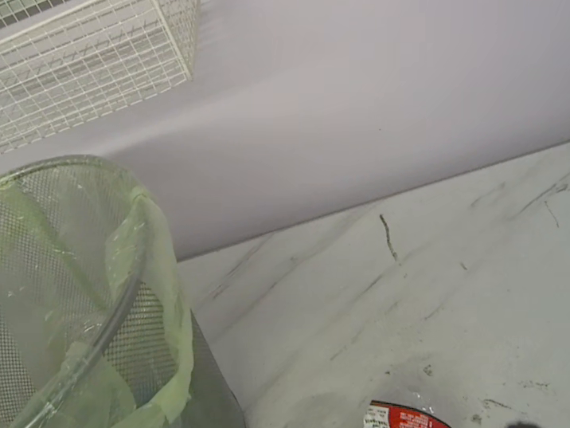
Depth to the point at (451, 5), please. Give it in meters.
About 0.569 meters from the camera.
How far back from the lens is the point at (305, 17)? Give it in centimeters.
I'd estimate 55.6 centimeters.
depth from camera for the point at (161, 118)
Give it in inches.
Close to 24.3 inches.
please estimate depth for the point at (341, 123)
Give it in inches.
That's 25.6 inches.
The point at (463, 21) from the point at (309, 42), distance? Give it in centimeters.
About 16.8 centimeters.
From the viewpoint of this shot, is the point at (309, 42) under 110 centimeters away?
Yep.
